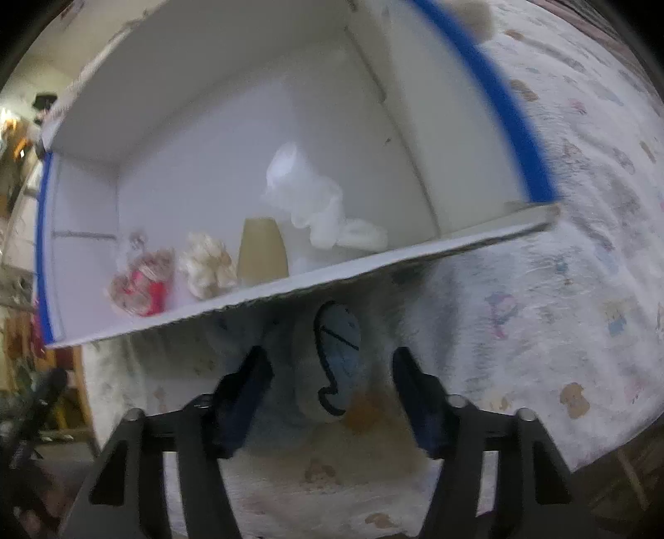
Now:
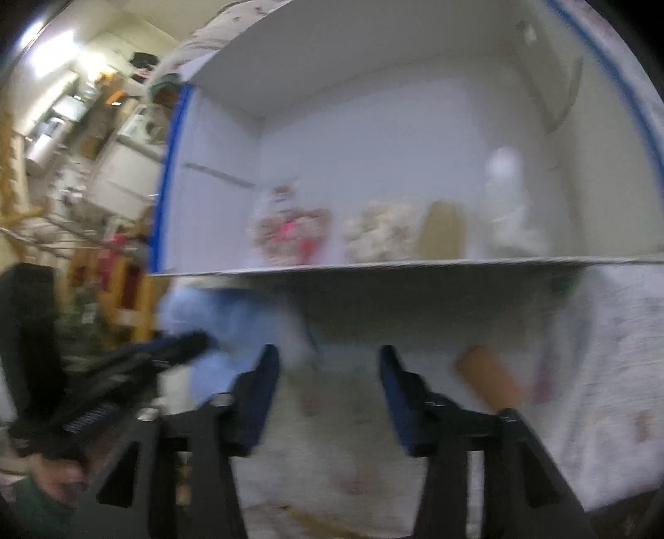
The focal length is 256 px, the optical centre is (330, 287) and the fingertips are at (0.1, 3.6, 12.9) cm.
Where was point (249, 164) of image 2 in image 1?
[109, 216]
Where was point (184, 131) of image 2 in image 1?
[48, 201]
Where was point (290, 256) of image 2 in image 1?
[138, 307]
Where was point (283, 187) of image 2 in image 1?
[136, 235]
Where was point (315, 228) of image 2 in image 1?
[152, 276]
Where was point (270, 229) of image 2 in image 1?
[122, 284]
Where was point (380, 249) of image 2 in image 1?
[200, 285]
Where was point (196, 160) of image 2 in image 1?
[62, 227]
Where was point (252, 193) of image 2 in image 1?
[114, 246]
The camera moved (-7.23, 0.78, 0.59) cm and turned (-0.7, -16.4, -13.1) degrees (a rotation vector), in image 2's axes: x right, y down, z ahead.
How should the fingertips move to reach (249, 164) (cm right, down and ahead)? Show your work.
Same point in image 1: (109, 216)
Lens distortion: too large to triangulate
Estimated depth ≈ 27.2 cm
Right of the camera ≈ -9.7 cm
Down from the camera ≈ -14.8 cm
Offset = (right, down, depth) - fingertips = (-9.7, -14.8, 27.2) - (0.1, 3.6, 12.9) = (-9.8, -18.4, 14.3) cm
Between the fingers? no
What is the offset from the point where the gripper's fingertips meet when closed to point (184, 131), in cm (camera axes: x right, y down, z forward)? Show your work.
Same point in image 1: (48, 201)
Lens distortion: too large to triangulate
Estimated depth ≈ 19.0 cm
Right of the camera ≈ -14.7 cm
Down from the camera ≈ -15.7 cm
Offset = (right, down, depth) - fingertips = (-14.7, -15.7, 19.0) - (0.1, 3.6, 12.9) = (-14.8, -19.3, 6.1) cm
Between the fingers? no
